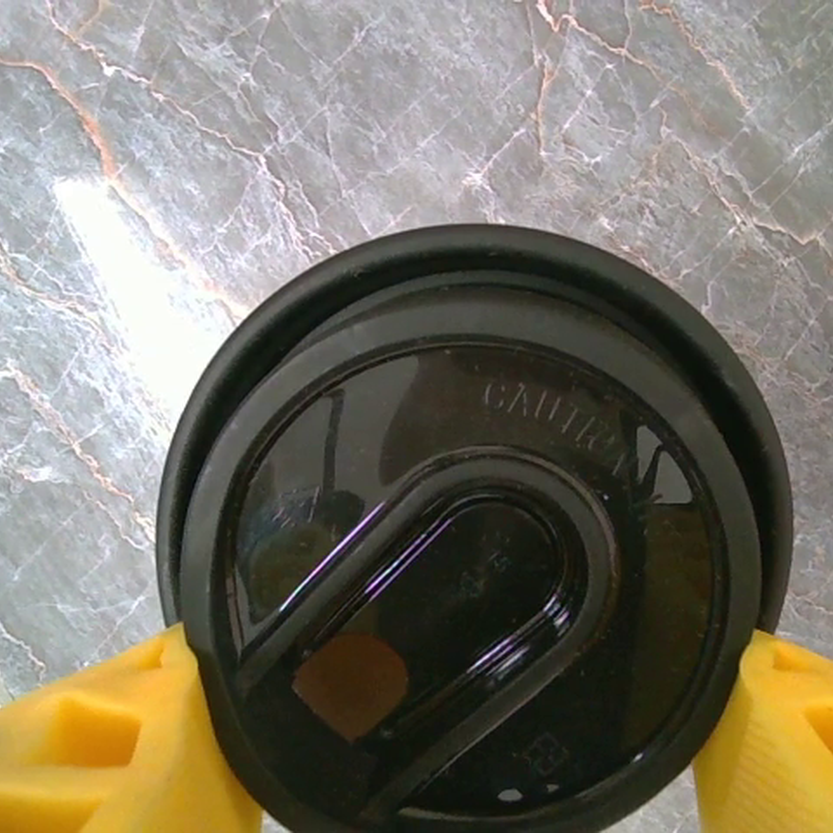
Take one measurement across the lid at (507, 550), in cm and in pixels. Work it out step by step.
Physical size: about 6.7 cm
Edges: (181, 553), (760, 549)
Apparent size = sqrt((760 - 181)^2 + (553 - 549)^2) = 579 px
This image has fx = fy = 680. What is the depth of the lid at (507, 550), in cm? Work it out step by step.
Depth = focal length * physical size / apparent size = 680 * 6.7 / 579 = 7.9 cm
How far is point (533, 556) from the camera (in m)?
0.08
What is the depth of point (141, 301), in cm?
19.9
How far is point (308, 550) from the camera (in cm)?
7.8
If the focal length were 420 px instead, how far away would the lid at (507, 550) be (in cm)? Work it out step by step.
Depth = focal length * physical size / apparent size = 420 * 6.7 / 579 = 4.9 cm
